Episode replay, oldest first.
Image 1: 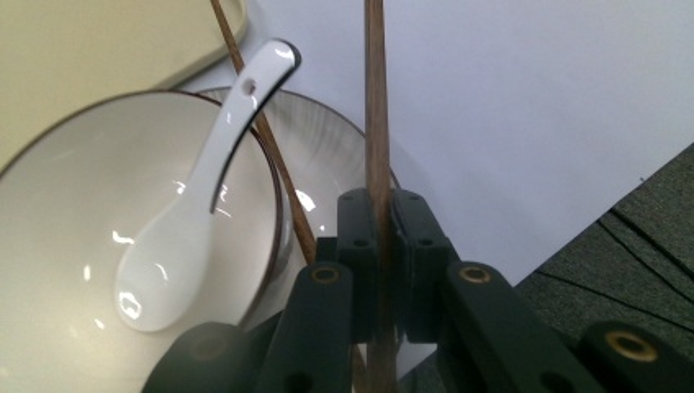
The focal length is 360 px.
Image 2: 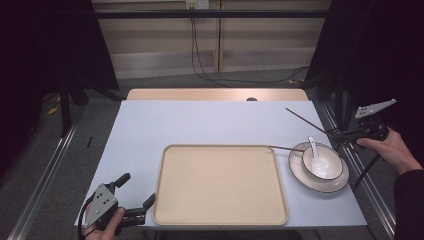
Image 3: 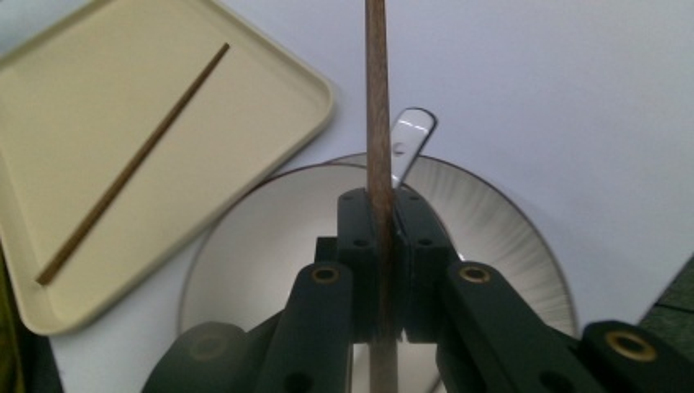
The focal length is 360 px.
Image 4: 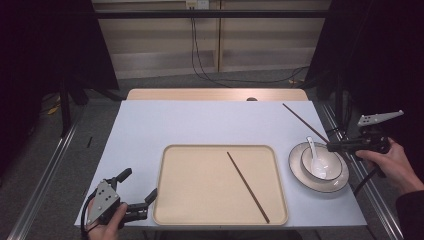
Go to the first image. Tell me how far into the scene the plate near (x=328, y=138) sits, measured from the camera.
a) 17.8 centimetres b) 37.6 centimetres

a

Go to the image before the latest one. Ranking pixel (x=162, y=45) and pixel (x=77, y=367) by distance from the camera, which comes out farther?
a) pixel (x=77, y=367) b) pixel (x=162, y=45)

b

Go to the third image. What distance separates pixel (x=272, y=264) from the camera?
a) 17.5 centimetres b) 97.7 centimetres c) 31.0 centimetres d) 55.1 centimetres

a

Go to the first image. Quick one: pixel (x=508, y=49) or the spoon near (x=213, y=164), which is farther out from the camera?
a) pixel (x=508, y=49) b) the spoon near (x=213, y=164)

a

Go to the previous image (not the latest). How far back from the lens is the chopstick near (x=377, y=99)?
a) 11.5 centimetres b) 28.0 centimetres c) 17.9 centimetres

a

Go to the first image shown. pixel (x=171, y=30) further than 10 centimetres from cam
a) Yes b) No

a

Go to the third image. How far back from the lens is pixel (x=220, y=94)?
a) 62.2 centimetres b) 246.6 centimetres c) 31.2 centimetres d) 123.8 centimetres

c

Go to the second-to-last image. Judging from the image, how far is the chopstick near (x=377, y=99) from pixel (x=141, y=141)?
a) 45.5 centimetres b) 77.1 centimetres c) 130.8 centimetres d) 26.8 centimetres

d

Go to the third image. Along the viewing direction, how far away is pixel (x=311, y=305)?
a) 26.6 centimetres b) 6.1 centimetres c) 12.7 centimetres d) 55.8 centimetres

b

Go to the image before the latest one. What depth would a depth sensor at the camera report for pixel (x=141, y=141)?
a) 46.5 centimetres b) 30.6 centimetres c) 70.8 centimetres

b

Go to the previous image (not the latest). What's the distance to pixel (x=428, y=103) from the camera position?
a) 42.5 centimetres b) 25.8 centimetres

b

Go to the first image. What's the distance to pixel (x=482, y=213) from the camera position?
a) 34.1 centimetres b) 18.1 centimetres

b

